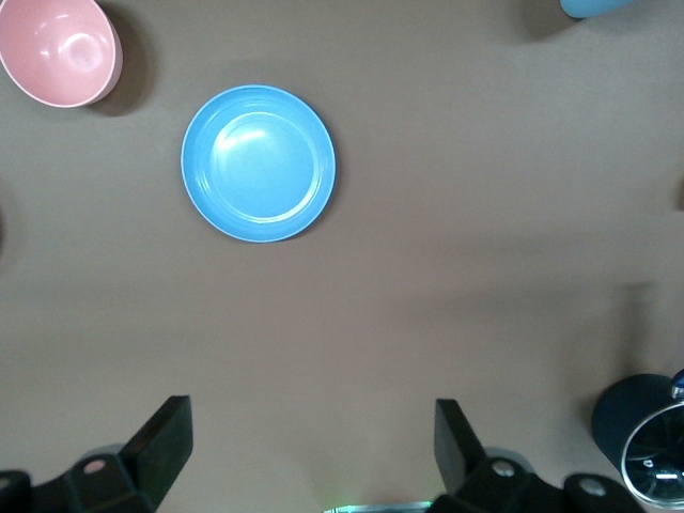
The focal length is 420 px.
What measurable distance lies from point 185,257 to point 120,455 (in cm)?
50.3

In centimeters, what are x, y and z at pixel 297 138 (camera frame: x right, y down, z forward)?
(-6.2, -15.7, 54.1)

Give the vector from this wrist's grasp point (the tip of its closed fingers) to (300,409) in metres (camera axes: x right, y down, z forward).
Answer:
(-0.057, 0.175, 0.476)

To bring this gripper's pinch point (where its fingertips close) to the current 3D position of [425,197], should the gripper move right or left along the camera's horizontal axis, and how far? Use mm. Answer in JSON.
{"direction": "right", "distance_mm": 121}

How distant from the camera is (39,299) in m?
0.601

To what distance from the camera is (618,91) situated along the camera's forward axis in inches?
20.92

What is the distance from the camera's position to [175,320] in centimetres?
60.7

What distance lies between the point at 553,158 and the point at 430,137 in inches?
6.64

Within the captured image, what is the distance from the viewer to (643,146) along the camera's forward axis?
21.55 inches

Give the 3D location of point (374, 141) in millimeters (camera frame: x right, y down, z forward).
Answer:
(40, -155, 548)

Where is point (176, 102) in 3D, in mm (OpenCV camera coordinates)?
(-220, -204, 538)

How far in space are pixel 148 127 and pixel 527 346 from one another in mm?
619

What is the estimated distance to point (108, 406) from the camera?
0.641 m

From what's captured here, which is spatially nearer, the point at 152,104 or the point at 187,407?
the point at 187,407

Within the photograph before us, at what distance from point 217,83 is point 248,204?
160 millimetres

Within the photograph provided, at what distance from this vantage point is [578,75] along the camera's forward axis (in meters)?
0.527

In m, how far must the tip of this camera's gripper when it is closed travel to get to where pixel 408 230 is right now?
0.434

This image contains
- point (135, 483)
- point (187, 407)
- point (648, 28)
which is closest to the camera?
point (135, 483)

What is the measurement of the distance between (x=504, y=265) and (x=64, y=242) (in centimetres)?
62.5

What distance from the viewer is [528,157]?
0.551 meters

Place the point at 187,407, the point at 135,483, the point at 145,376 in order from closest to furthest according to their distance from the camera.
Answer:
1. the point at 135,483
2. the point at 187,407
3. the point at 145,376

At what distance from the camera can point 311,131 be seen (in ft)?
1.756

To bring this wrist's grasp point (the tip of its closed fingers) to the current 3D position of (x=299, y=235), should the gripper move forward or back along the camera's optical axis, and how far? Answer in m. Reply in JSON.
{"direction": "forward", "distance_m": 0.414}

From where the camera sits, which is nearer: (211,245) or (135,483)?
(135,483)

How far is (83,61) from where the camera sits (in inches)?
20.29

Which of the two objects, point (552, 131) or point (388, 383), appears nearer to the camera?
point (552, 131)

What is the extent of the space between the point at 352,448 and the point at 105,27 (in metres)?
0.672
